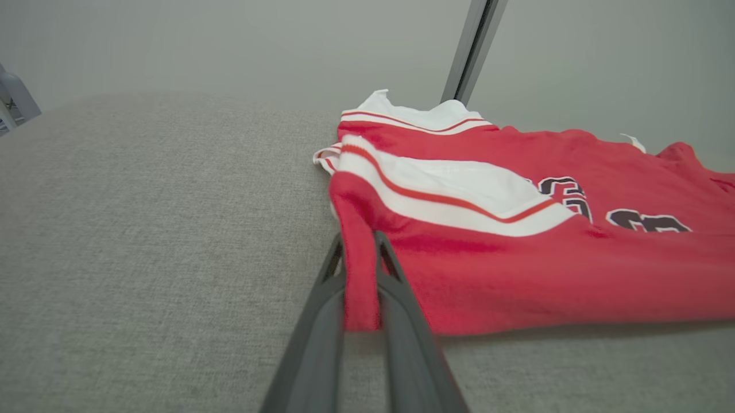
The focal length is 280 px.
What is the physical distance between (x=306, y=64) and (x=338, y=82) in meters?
0.075

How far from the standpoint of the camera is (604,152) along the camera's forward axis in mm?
270

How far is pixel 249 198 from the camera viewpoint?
181mm

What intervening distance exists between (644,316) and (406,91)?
1.938ft

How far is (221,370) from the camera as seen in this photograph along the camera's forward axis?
0.111 metres

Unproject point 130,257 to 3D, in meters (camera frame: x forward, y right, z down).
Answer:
(0.141, -0.125, 0.020)

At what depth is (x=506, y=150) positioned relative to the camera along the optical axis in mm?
249

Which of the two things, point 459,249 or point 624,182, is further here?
point 624,182

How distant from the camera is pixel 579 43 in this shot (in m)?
0.555

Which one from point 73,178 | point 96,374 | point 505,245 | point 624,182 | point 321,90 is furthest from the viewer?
point 321,90

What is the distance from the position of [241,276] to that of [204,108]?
8.84 inches

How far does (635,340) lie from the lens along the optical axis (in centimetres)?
14.4

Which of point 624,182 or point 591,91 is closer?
point 624,182

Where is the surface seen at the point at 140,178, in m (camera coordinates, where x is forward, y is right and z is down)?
(0.186, -0.157, -0.028)

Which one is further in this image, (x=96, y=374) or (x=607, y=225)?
(x=607, y=225)

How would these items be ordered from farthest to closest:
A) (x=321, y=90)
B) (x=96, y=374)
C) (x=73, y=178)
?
(x=321, y=90) > (x=73, y=178) > (x=96, y=374)

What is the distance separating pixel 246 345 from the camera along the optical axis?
119 mm

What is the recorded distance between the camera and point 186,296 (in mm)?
130

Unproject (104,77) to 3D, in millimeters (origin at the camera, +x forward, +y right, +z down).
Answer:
(564, -570, -305)

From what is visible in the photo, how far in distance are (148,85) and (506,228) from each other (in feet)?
2.500

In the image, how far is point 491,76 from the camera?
60.2 centimetres

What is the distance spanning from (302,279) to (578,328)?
148mm

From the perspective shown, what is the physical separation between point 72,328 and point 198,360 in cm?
6.0
